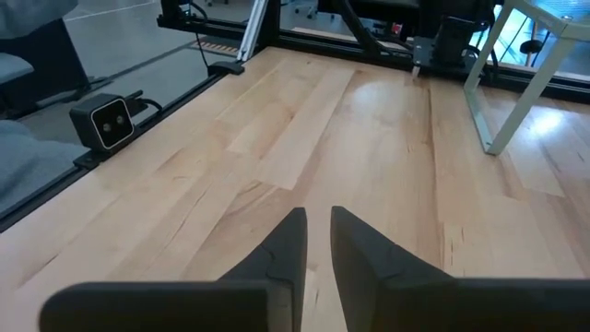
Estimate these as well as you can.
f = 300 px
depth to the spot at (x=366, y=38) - 575 mm.
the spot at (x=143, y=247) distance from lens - 233 mm.
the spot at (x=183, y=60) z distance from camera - 2560 mm.
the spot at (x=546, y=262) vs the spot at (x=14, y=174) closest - The spot at (x=546, y=262).
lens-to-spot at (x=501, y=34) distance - 466 mm.
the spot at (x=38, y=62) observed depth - 1803 mm.
